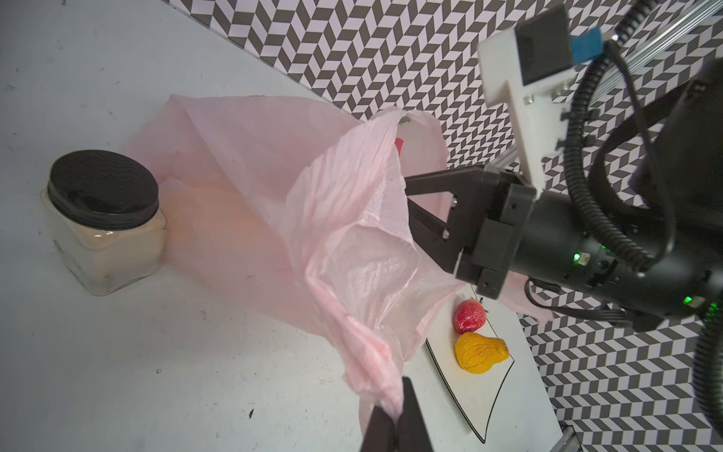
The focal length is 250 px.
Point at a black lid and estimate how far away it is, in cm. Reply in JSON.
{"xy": [101, 187], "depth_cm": 14.1}
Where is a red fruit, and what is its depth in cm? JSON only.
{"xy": [470, 317], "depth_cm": 47.6}
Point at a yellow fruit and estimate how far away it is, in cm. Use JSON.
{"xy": [480, 352], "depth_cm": 42.4}
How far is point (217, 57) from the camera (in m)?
0.380
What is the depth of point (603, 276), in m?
0.150
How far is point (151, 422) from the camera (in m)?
0.186
